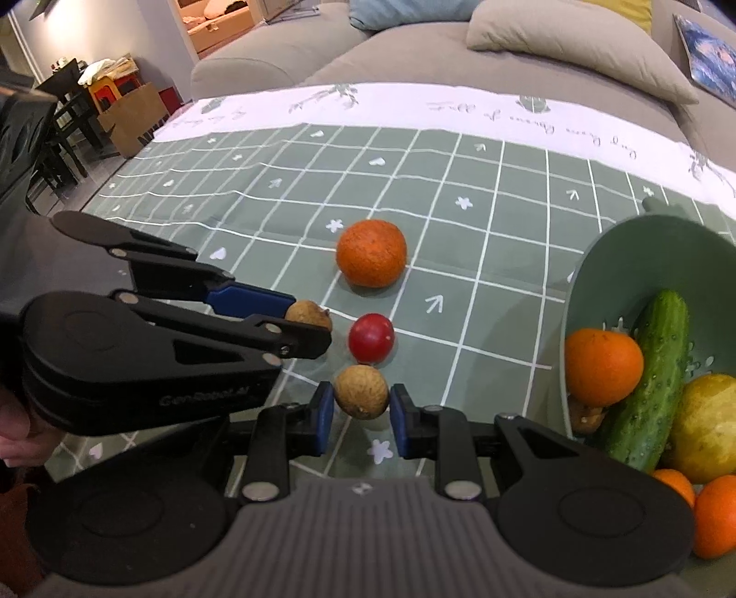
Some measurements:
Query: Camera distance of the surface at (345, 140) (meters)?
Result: It's roughly 0.357 meters from the lens.
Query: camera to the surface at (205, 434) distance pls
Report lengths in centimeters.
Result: Depth: 8.0 centimeters.
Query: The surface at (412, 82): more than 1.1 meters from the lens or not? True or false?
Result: False
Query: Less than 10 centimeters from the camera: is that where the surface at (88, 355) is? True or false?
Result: True
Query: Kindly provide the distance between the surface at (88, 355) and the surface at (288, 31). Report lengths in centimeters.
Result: My estimate is 88.9 centimeters.
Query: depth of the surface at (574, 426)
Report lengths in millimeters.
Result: Looks like 147 millimeters.
